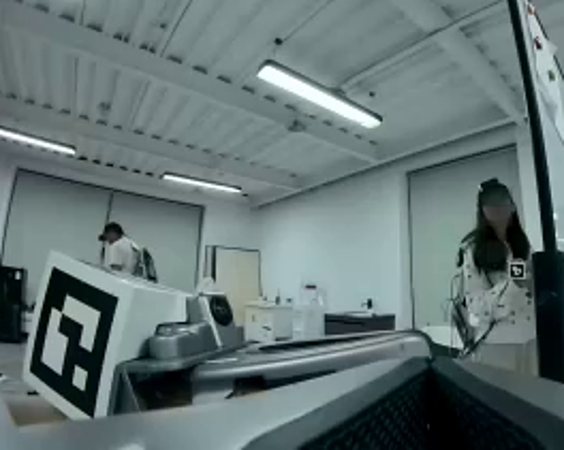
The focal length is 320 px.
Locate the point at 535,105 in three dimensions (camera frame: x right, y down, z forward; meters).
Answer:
(0.303, -0.159, 0.303)

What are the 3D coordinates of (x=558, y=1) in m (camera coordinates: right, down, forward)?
(1.480, -1.412, 1.181)

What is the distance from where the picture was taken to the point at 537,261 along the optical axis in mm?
261

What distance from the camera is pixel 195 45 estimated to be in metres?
2.497

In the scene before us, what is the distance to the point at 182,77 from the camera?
276.5cm

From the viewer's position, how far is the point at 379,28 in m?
1.929

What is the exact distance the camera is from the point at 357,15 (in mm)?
1868

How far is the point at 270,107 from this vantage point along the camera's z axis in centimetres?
310.2

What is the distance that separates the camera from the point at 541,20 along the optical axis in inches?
53.87

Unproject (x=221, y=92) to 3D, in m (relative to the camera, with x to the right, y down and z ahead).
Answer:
(-0.580, -1.126, 2.912)

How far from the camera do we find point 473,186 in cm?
277.9

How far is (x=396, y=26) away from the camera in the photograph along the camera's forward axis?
1859mm
